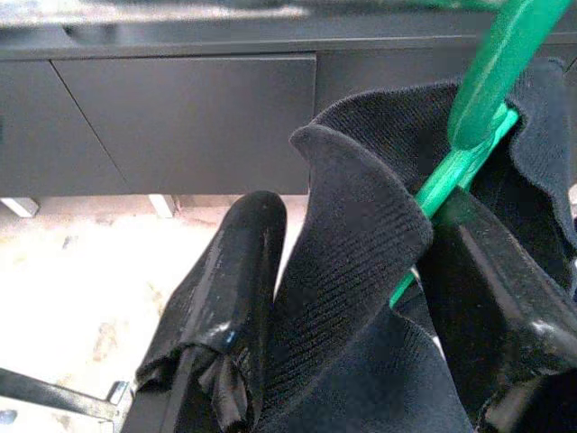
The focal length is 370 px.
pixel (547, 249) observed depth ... 9.5 cm
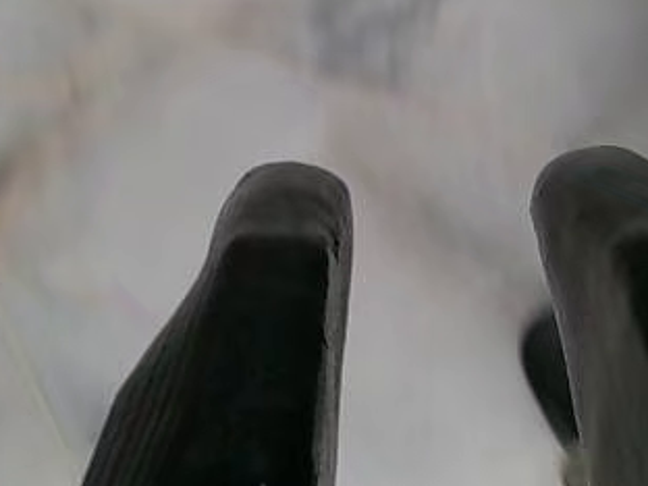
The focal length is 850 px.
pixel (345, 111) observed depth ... 67.0 cm
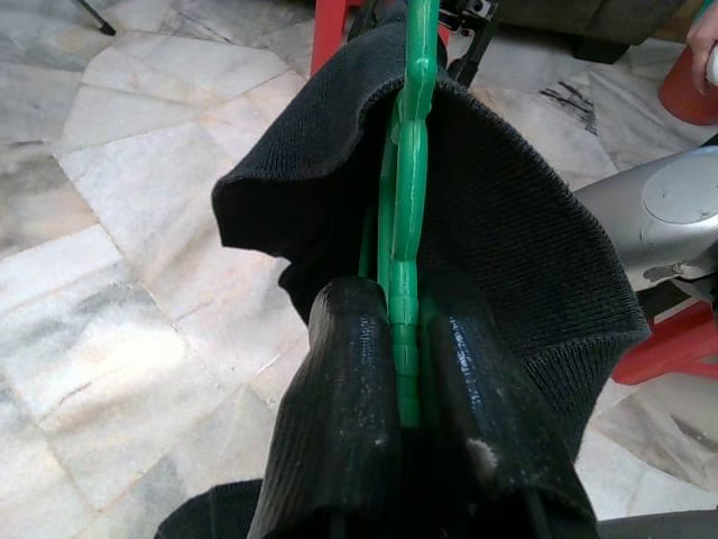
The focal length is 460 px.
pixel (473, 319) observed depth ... 7.1 cm
